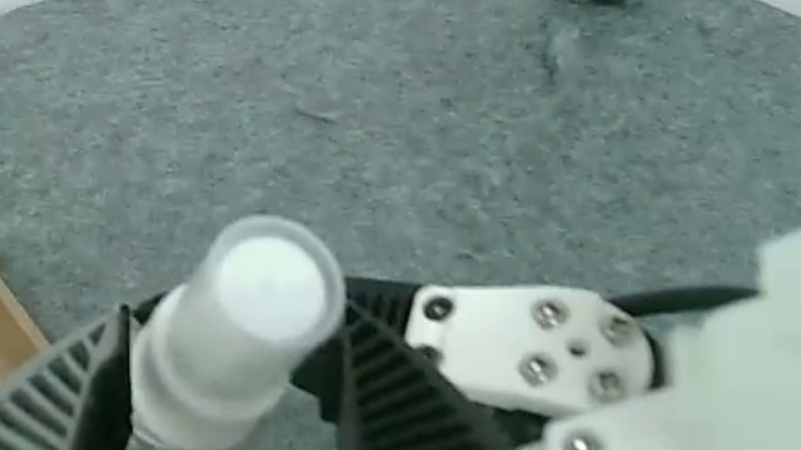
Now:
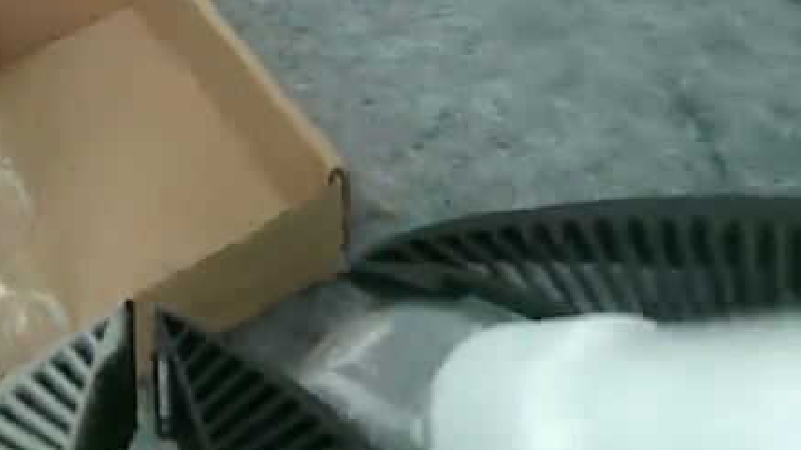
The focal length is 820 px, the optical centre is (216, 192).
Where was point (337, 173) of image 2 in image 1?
hidden
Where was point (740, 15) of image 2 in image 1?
[424, 271]
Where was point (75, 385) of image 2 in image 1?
on the gripper
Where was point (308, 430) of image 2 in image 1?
on the gripper
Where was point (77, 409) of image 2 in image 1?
on the gripper
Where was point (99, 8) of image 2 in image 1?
out of view
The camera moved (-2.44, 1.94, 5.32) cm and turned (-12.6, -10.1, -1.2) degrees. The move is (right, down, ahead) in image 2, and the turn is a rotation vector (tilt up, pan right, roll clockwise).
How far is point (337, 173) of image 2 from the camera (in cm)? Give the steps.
Match in image 1: hidden, so can't triangulate
Depth ≈ 22.0 cm
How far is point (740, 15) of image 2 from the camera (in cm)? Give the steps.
Match in image 1: (424, 271)
Lens distortion: small
Without the rotation = (424, 271) rotated by (12.6, 10.1, 1.2) degrees = (588, 95)
Parallax in x = 588 − 740 = -152 px
Pixels from centre = 588 − 216 = 372 px
Depth = (focal length × move right − pixels from centre × move ahead) ÷ parallax = (820 × (-2.44) − 372 × 5.32) ÷ (-152) = (-2000.8 − 1979.04) ÷ (-152) = -3979.84 ÷ (-152) = 26.2 cm
